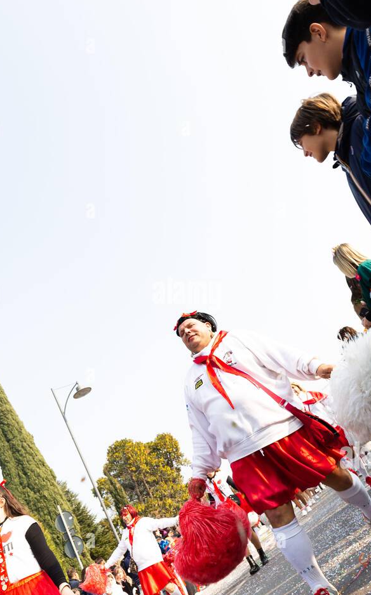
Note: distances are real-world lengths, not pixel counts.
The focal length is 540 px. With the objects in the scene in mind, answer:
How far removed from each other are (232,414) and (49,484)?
32.7 m

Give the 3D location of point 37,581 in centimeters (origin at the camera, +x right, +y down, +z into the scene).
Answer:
(-103, 199, 371)

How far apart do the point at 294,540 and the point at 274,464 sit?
43 centimetres

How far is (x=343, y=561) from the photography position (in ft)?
12.6

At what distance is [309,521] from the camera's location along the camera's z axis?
8.47 meters

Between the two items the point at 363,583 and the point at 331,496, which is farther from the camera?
the point at 331,496

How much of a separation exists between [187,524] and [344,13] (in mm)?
2820

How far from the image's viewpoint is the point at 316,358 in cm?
349

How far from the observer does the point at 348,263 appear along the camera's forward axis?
4382 mm

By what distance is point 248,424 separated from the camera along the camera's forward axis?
3324 mm

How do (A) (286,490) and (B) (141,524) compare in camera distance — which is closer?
(A) (286,490)

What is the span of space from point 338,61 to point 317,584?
8.74ft

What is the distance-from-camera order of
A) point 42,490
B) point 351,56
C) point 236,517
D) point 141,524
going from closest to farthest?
point 351,56
point 236,517
point 141,524
point 42,490

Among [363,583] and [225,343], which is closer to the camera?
[363,583]

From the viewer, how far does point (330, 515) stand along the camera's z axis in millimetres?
7441

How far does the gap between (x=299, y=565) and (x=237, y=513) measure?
0.53 metres

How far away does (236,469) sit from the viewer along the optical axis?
10.9 ft

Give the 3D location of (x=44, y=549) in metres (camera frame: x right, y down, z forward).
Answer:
(-1.03, 1.85, 3.88)

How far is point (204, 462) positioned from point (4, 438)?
34091 millimetres

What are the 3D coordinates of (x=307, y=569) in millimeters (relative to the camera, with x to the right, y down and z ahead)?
(675, 1503, 2923)

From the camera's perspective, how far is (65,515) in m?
11.1

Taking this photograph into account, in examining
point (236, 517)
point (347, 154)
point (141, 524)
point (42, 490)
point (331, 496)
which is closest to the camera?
point (347, 154)

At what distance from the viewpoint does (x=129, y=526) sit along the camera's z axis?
9471 mm
